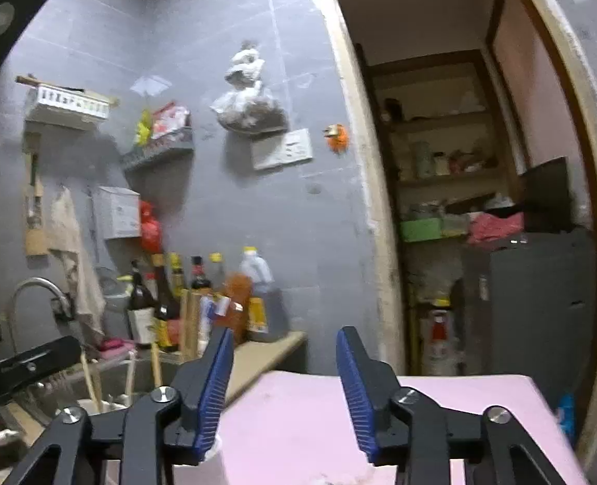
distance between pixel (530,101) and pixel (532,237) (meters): 0.746
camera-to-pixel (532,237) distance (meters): 1.084
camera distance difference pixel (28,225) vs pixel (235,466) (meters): 0.307
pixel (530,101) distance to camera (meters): 1.202
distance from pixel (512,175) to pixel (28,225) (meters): 2.281
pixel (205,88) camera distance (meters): 0.942
